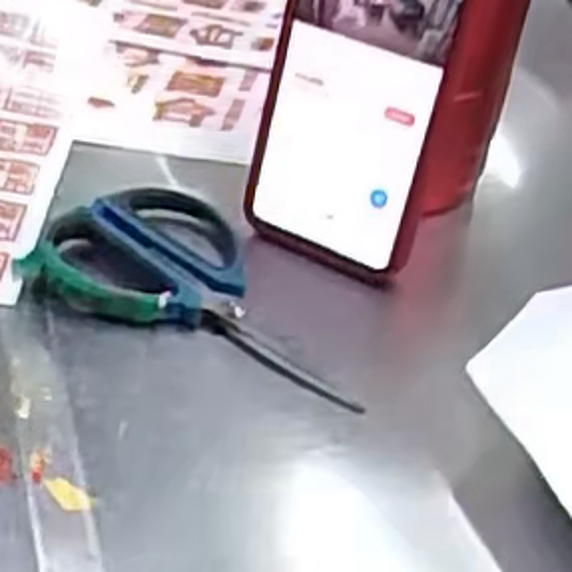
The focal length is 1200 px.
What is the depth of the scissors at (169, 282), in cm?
51.2
